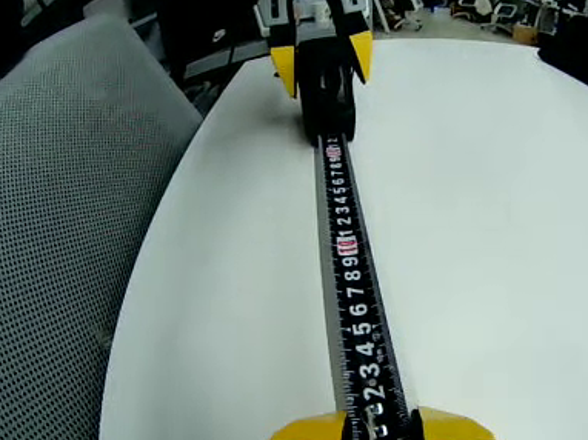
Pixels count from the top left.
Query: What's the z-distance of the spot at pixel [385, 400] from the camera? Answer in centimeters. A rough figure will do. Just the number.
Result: 11
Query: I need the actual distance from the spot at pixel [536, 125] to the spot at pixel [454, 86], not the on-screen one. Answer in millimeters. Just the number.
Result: 120
